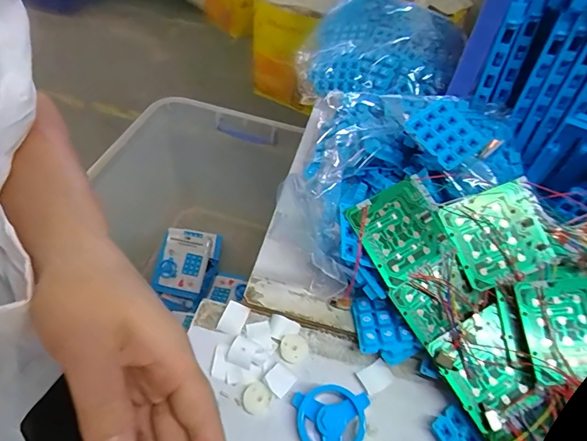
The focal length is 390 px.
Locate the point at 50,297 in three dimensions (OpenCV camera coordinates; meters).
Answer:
(-0.114, 0.036, 0.186)

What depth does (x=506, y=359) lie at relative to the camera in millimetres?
299

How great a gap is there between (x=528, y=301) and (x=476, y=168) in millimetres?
126

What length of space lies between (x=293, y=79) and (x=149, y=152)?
685 millimetres

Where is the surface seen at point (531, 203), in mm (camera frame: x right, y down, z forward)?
(192, -14, 319)

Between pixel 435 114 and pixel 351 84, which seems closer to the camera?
pixel 435 114

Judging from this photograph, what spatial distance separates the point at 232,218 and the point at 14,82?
1036mm

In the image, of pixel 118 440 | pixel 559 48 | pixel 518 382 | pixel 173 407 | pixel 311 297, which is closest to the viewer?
pixel 118 440

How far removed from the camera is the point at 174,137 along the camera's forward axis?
1.254 meters

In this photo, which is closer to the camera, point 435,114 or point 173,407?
point 173,407

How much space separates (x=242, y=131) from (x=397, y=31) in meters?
0.590

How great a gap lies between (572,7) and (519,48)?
0.063m

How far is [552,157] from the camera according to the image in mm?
402

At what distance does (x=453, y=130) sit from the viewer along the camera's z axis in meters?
0.361

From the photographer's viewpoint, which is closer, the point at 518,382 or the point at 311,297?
the point at 518,382

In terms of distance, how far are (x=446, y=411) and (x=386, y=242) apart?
5.35 inches

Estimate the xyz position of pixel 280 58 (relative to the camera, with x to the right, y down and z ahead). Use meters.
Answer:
(-0.048, -0.601, 1.469)

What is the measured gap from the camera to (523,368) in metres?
0.295

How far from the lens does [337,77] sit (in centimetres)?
54.2

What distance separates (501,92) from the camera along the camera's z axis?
0.479 metres

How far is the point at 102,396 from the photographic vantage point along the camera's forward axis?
173 millimetres

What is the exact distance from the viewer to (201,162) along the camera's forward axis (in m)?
1.282

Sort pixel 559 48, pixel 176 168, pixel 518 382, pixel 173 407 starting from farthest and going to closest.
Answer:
pixel 176 168
pixel 559 48
pixel 518 382
pixel 173 407
